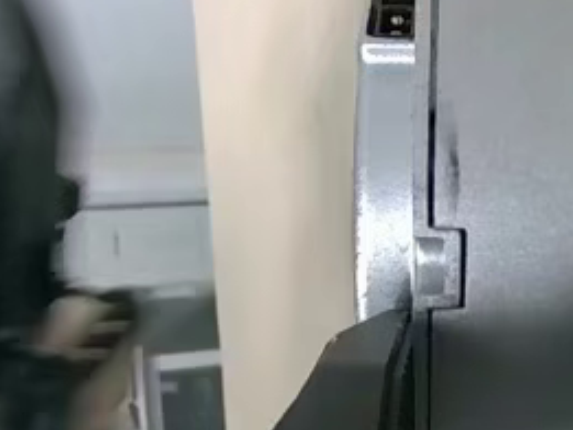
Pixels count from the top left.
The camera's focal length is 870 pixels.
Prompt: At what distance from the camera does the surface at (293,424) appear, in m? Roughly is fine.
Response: 0.07 m

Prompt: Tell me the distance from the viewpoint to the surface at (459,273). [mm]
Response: 84 mm

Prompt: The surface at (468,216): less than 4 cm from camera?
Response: no

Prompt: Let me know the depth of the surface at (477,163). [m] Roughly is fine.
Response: 0.08 m

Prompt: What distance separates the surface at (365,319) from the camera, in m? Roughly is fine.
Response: 0.09 m

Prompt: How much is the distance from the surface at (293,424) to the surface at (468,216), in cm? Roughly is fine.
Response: 3 cm

